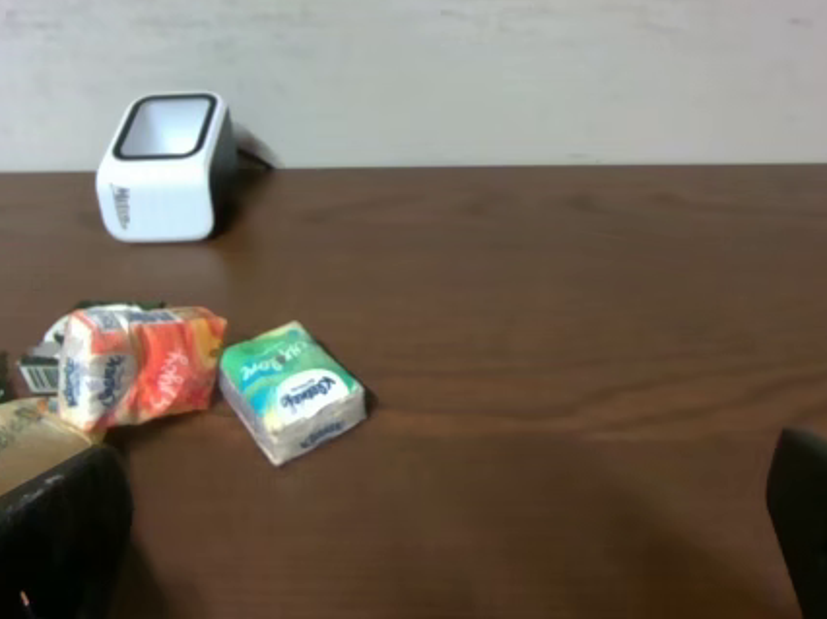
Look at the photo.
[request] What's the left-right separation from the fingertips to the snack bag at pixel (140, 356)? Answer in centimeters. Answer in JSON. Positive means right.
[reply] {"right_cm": -14.6}
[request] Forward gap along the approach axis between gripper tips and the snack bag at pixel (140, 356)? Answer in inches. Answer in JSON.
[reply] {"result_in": 7.5}
